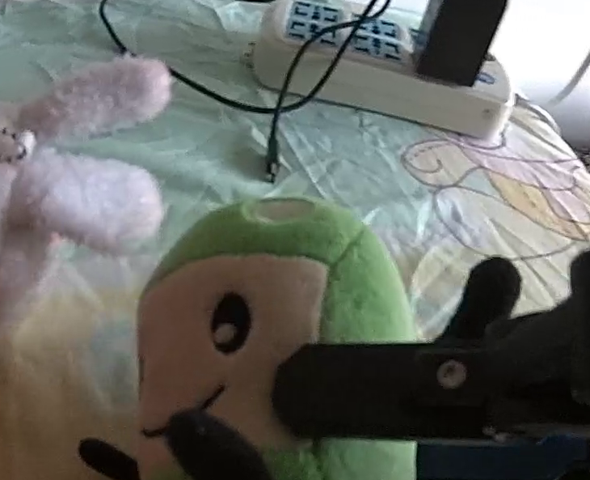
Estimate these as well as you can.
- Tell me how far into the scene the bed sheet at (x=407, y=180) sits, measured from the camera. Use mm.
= 319
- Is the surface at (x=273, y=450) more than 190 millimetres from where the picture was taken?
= No
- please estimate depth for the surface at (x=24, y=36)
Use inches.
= 14.7
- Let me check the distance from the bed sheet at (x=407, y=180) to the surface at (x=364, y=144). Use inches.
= 1.4
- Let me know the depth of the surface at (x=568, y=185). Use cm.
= 35.9
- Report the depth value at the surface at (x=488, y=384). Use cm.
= 8.8
